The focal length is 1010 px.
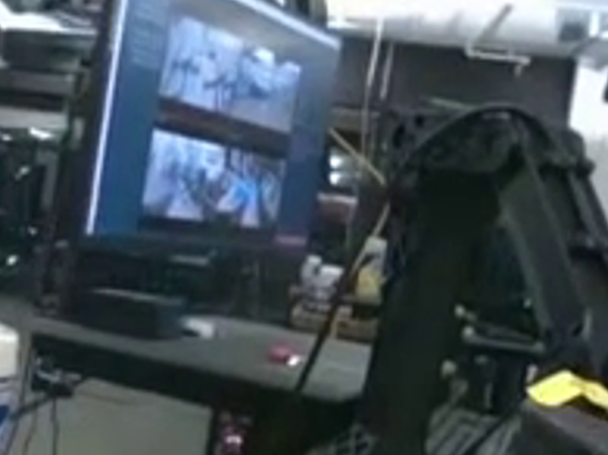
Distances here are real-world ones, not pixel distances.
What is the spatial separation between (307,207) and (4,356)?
1.157m

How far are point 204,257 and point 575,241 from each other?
994mm

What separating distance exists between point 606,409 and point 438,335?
0.800 feet

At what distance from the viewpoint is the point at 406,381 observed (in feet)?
2.417

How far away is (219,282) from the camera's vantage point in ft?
5.257

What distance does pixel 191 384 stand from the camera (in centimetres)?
125.7

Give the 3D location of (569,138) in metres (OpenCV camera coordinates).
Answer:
(0.149, -0.052, 0.659)

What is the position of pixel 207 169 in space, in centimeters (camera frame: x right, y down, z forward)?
(-14.7, -8.6, 151.8)

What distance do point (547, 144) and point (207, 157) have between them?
915 mm

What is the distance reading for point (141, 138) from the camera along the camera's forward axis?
4.479 feet

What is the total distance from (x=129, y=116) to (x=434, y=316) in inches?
27.89

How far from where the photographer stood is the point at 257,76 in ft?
5.287

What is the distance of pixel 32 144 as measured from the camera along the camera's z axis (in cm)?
541.0

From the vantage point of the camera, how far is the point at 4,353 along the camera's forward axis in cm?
67.7

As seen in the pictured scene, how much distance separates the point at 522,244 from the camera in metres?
0.618

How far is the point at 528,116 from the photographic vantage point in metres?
0.654

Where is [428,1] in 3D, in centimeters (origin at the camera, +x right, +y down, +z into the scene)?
(61.1, -119.2, 572.1)
